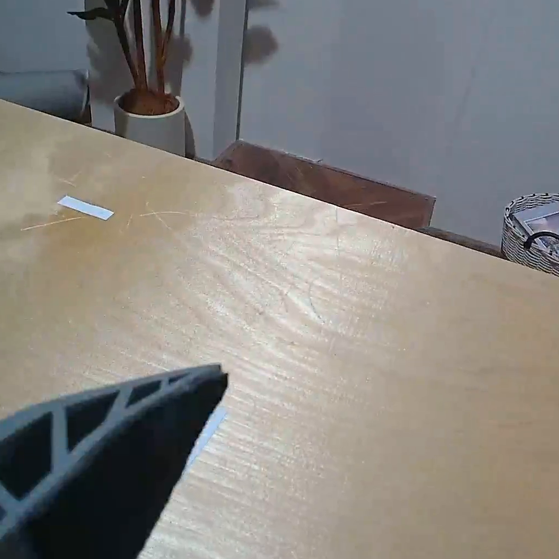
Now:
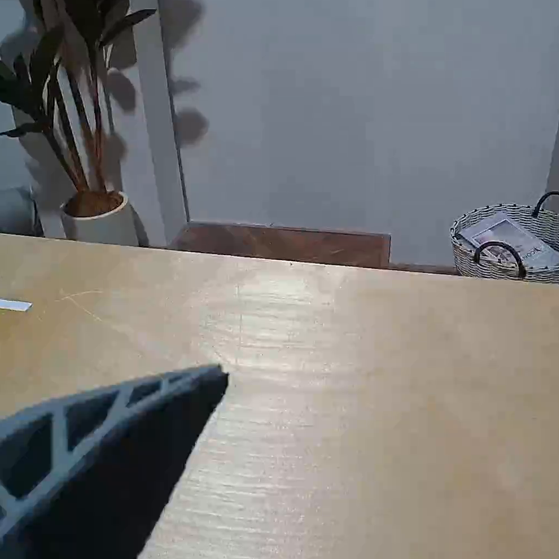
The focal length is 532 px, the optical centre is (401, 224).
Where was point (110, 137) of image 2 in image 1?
[179, 38]
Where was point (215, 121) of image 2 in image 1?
[286, 44]
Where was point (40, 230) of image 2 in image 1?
[91, 119]
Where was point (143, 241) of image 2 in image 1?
[190, 152]
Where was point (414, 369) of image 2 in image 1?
[520, 374]
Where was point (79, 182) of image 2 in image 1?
[139, 78]
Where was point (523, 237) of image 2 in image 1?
out of view
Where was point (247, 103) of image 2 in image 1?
[322, 33]
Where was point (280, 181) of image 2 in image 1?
[338, 119]
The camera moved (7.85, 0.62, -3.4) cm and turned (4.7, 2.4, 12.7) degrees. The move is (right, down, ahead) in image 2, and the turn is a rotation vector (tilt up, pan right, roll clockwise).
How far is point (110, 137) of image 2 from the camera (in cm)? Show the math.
In image 1: (179, 38)
Lens distortion: too large to triangulate
Depth ≈ 168.8 cm
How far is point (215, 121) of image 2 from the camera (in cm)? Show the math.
In image 1: (286, 44)
Lens distortion: small
Corrected for the turn = (286, 44) rotated by (-4.7, -2.4, -12.7) degrees = (234, 121)
Disparity in x = 234 - 215 = 19 px
Pixels from centre = 234 - 401 = -167 px
Depth = (focal length · move right - pixels from centre · move ahead) / disparity = (532 · 7.85 - (-167) · (-3.4)) / 19 = (4176.2 - 567.8) / 19 = 3608.4 / 19 = 189.9 cm
